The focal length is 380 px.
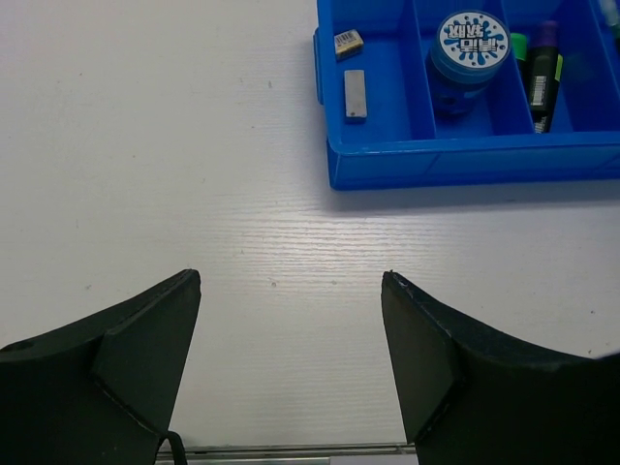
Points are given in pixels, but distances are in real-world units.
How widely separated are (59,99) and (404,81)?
1.195 feet

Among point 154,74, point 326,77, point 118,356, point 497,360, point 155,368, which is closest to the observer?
point 497,360

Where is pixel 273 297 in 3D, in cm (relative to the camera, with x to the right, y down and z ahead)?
(-2.6, 5.5, 34.2)

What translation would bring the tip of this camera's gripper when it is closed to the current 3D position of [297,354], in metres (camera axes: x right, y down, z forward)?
(0.001, 0.085, 0.180)

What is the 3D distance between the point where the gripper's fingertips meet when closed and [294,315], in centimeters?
19.6

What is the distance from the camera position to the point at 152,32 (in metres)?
0.421

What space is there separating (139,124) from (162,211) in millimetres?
101

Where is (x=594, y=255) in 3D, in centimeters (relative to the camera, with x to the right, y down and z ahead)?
(27.1, 1.8, 34.9)

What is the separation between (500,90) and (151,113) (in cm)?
34.8

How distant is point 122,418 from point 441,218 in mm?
328

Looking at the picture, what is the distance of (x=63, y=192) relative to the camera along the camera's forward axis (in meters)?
0.371

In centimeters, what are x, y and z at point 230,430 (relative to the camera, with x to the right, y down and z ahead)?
(-6.0, 16.1, 31.4)

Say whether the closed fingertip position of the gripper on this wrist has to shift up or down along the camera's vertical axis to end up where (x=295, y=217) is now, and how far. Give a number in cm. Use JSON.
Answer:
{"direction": "up", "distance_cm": 3.5}

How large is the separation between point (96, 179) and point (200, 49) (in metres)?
0.179

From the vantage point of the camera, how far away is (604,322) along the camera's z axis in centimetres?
33.3

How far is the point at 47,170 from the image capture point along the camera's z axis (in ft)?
1.240

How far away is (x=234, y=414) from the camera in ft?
1.040

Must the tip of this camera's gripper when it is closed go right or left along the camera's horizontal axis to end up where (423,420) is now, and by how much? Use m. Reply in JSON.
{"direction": "right", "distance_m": 0.036}

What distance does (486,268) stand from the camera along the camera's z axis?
13.66 inches

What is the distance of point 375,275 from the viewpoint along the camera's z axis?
34.6 cm

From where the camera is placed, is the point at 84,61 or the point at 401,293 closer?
the point at 401,293

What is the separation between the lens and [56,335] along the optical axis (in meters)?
0.084

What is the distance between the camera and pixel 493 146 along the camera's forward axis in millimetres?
286

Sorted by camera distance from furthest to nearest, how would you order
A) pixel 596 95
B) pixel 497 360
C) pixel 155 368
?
pixel 596 95, pixel 155 368, pixel 497 360

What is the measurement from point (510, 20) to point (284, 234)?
0.332 meters

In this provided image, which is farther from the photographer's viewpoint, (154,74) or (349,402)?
(154,74)
